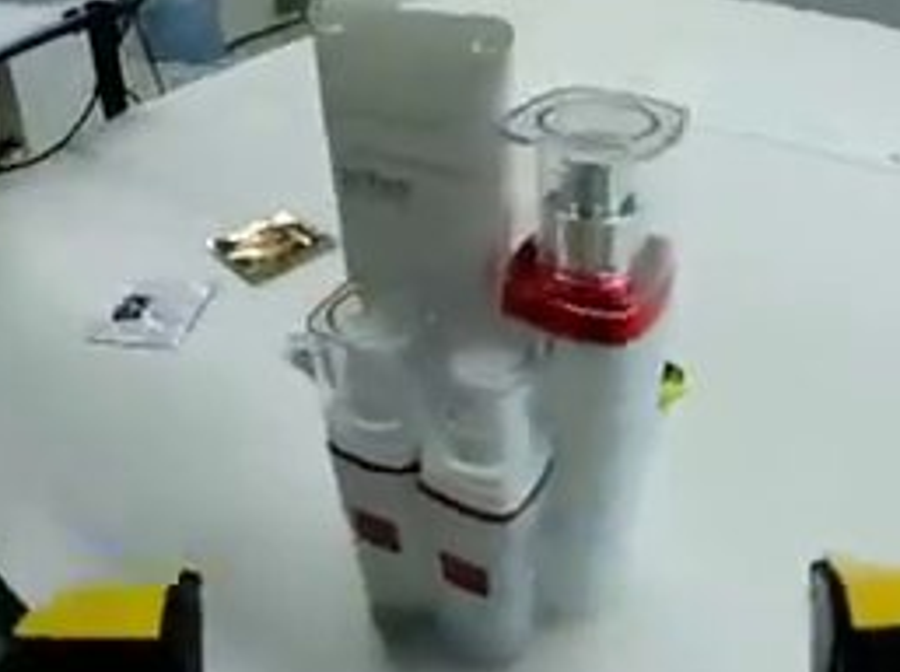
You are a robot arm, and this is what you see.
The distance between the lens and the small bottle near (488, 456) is 164 millimetres.
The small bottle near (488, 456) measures 28 millimetres across.
